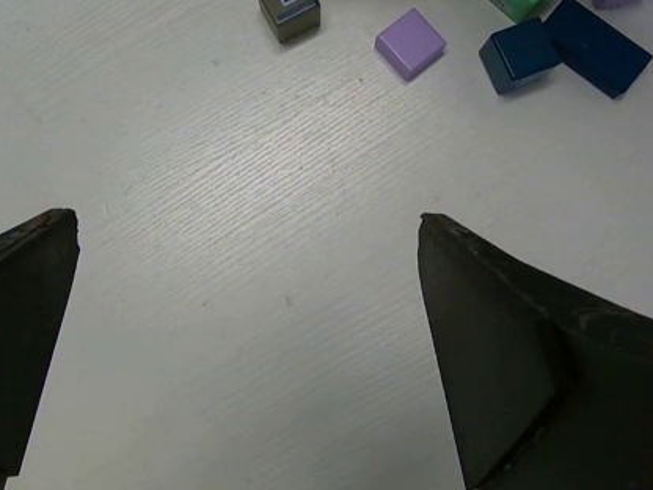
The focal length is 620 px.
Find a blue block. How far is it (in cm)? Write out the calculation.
Pixel: (589, 44)
Edge pixels: (550, 15), (635, 79)
Size in pixels = √((635 - 550)² + (79 - 15)²) = 106 px
True size ≈ 6.0 cm
Distance = focal length · true size / size in pixels = 620 · 6.0 / 106 = 35.1 cm
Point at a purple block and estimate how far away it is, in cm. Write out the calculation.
Pixel: (412, 44)
Edge pixels: (392, 24), (429, 65)
Size in pixels = √((429 - 392)² + (65 - 24)²) = 55 px
True size ≈ 3.3 cm
Distance = focal length · true size / size in pixels = 620 · 3.3 / 55 = 37.2 cm
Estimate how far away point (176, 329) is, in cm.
35.7
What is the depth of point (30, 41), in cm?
39.8
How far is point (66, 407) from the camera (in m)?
0.353
